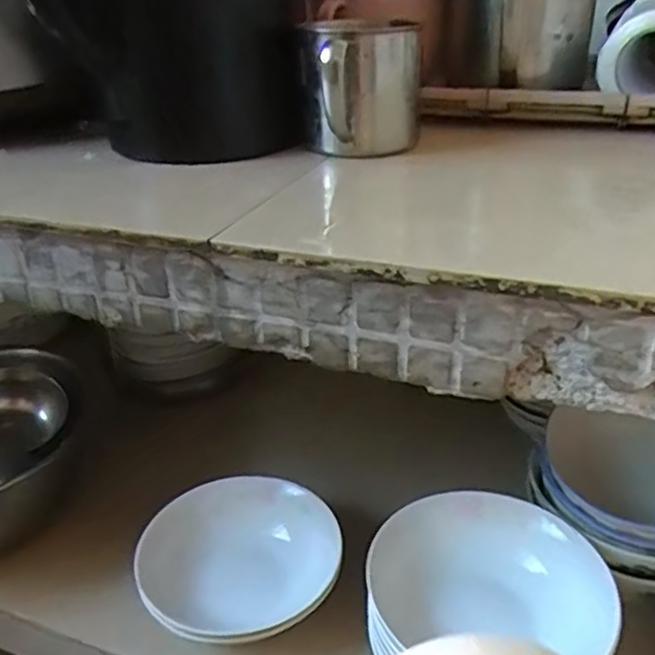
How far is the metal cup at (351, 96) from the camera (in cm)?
45.2
